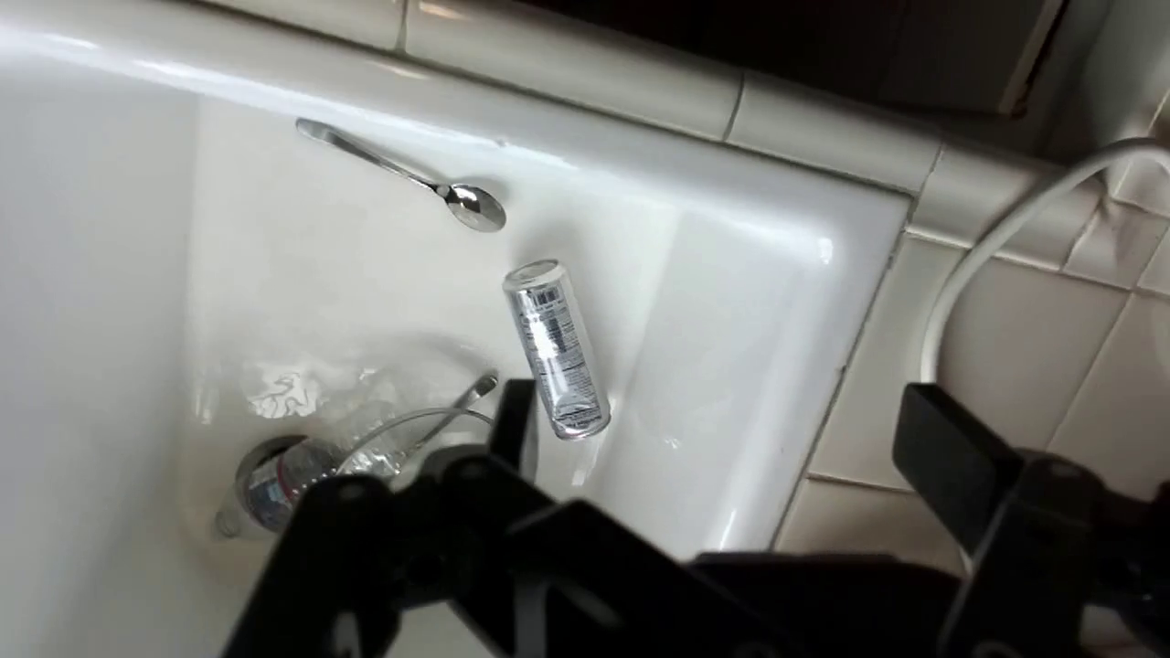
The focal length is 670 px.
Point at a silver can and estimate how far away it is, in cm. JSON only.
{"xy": [546, 313], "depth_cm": 50.7}
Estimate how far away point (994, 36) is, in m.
0.451
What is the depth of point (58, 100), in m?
0.332
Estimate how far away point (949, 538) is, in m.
0.437
